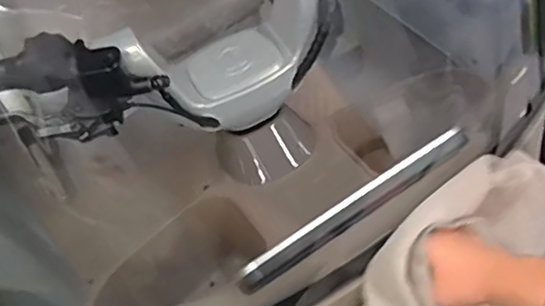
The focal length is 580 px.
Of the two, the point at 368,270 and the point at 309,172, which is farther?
the point at 309,172

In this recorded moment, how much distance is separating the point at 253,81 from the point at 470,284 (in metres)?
0.34

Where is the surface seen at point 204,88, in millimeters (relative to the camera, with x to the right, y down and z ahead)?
(-84, -80, 717)

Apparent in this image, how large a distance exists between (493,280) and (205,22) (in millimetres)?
766

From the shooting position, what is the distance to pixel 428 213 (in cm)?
58.5

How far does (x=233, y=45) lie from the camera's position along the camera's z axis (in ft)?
2.42

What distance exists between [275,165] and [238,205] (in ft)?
0.45

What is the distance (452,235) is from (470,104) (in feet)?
1.13

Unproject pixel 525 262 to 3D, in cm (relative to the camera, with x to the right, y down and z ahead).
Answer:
(23.7, 10.3, 54.2)

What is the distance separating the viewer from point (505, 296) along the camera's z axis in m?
0.54

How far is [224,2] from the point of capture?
3.713 ft

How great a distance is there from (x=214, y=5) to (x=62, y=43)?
1.659ft

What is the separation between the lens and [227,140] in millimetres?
793

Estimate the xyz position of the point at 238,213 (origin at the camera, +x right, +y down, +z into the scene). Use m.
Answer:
(-0.044, 0.078, 0.750)

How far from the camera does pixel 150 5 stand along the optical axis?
116.8cm

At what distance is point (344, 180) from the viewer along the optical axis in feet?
2.49

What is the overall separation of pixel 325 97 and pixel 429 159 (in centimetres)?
86.0

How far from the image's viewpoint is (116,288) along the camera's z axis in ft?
2.39

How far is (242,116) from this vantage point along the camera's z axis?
0.73 meters
